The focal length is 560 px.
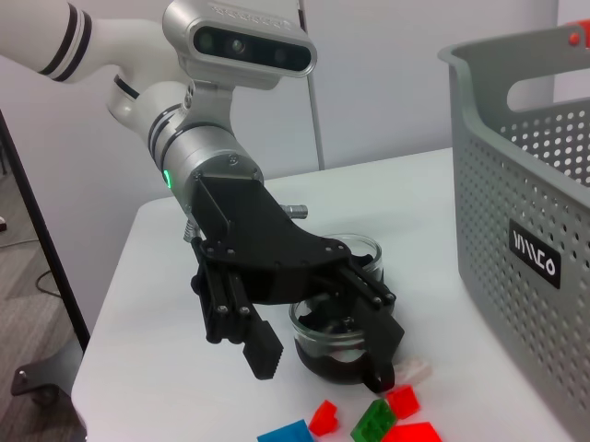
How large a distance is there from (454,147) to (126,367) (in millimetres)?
310

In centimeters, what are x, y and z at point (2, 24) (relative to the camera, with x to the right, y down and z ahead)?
(-21.8, -14.6, 41.1)

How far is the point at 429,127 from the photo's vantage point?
78.9 centimetres

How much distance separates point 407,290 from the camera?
0.488m

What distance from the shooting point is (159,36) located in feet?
1.547

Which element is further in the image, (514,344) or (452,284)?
(452,284)

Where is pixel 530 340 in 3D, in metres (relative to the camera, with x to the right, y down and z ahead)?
(0.142, 0.072, 0.347)

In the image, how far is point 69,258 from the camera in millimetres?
799

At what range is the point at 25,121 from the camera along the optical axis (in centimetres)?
70.4

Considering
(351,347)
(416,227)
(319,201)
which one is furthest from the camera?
(319,201)

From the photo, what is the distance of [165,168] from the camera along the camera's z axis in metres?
0.422

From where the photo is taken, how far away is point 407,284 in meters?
0.497

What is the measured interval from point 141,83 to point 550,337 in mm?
370

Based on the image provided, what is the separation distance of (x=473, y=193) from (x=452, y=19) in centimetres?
41.1

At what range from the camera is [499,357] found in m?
0.397

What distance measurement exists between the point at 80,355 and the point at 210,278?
4.598 ft

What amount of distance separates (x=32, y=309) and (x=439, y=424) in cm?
200.4

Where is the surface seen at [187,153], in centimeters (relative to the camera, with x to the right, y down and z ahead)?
(-8.1, -5.1, 40.2)

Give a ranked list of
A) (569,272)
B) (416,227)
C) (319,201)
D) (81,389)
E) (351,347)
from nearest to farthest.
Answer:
(569,272) < (351,347) < (81,389) < (416,227) < (319,201)

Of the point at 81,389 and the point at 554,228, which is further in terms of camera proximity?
the point at 81,389

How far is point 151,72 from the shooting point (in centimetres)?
47.7

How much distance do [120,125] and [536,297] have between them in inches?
22.20

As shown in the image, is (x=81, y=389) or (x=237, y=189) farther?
(x=81, y=389)
